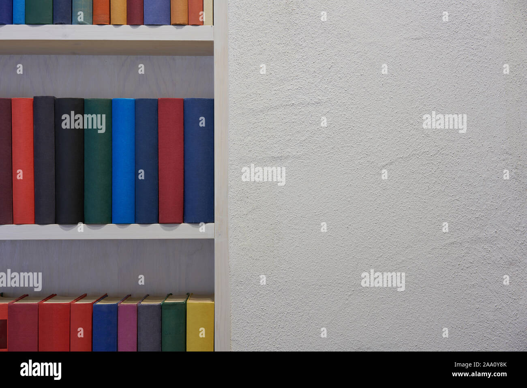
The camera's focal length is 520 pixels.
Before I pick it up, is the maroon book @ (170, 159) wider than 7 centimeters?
Nope

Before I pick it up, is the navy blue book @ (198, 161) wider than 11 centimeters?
Nope

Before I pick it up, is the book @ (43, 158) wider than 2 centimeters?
Yep

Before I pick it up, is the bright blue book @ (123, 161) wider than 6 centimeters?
Nope

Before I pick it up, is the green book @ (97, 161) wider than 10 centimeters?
Nope

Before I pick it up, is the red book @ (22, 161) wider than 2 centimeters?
Yep

